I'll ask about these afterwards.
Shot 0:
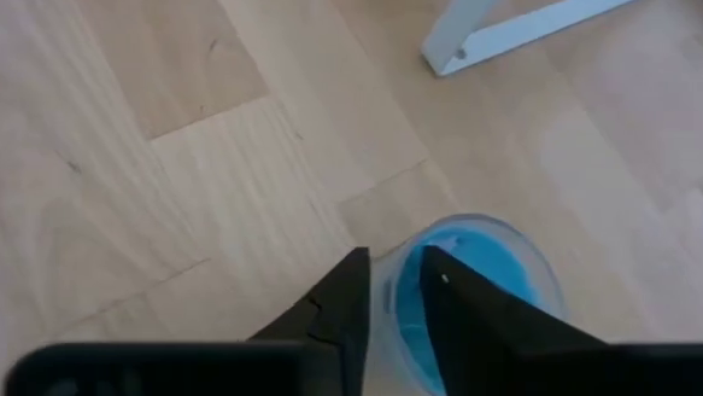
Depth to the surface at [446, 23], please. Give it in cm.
16 centimetres.
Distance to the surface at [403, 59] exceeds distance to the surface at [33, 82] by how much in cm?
4 centimetres.
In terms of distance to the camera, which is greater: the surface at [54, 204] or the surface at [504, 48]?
The surface at [504, 48].
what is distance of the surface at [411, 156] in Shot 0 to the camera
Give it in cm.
16 centimetres.
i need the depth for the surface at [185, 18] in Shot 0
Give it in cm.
16 centimetres.
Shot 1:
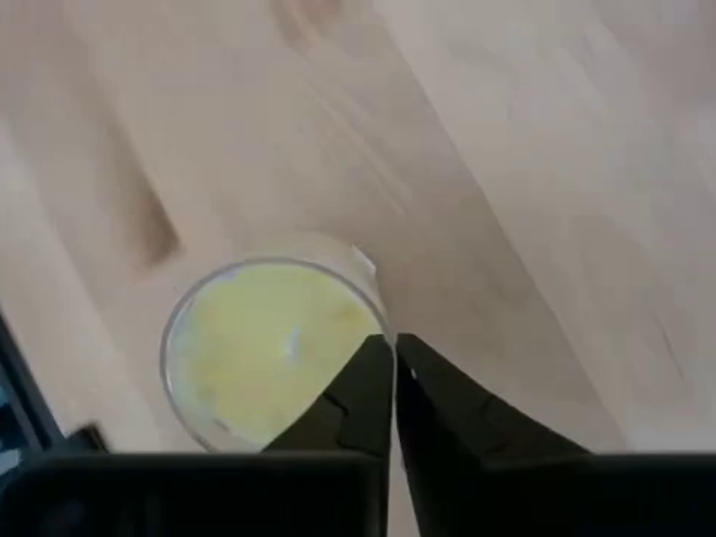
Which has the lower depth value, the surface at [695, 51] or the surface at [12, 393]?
The surface at [695, 51].
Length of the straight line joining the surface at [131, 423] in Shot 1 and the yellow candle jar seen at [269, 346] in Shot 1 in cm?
10 centimetres.
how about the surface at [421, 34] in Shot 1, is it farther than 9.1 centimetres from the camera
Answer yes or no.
Yes.
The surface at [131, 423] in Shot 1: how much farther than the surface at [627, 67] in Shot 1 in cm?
6 centimetres.
